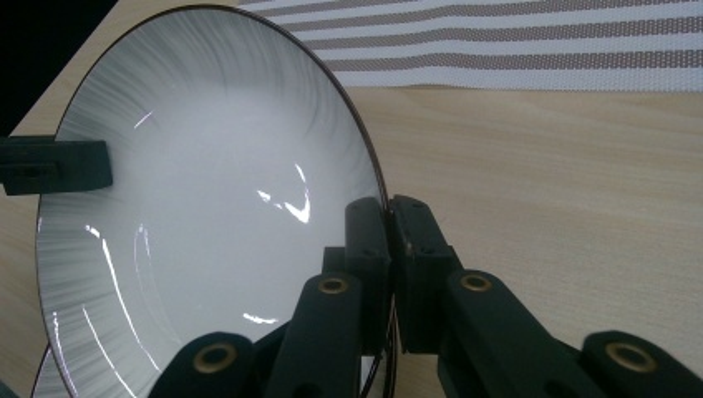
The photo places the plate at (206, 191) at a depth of 7 in.
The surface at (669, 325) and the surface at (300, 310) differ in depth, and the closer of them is the surface at (300, 310).
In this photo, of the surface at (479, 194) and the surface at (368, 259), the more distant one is the surface at (479, 194).
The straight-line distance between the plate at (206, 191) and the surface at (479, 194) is 5 in.
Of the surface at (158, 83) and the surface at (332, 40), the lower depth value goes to the surface at (158, 83).
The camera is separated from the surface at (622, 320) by 6 in.
